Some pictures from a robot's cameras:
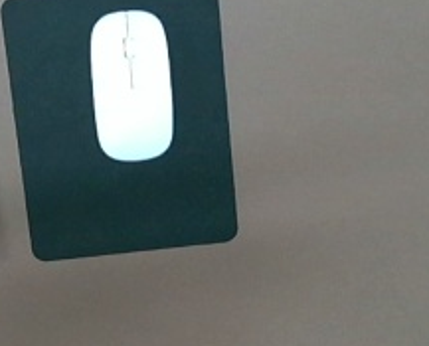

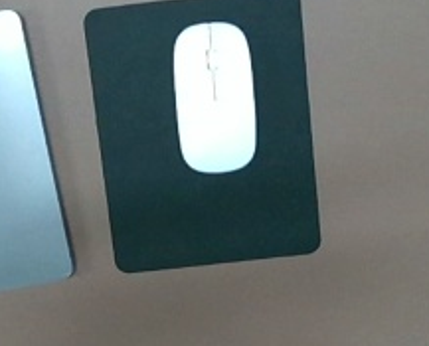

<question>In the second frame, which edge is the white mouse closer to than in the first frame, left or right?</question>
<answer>Right</answer>
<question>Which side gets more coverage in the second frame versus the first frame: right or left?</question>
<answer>Left</answer>
